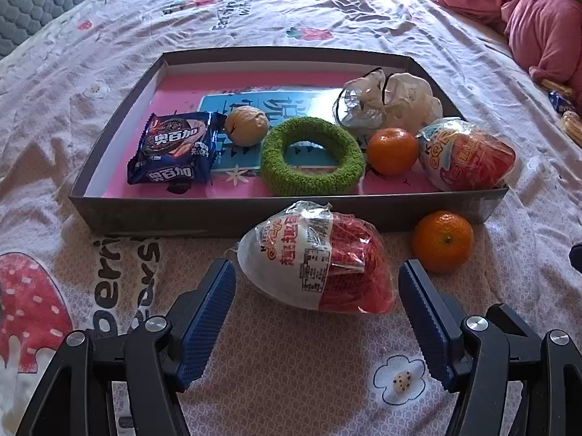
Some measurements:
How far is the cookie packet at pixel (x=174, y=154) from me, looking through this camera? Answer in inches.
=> 7.5
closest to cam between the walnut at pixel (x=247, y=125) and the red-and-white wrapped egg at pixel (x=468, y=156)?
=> red-and-white wrapped egg
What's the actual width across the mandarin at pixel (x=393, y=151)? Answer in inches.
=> 1.5
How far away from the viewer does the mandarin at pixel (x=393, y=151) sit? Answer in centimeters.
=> 20.9
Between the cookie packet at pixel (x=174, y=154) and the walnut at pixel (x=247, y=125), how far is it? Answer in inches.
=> 2.3
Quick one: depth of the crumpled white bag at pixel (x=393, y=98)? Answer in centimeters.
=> 24.0
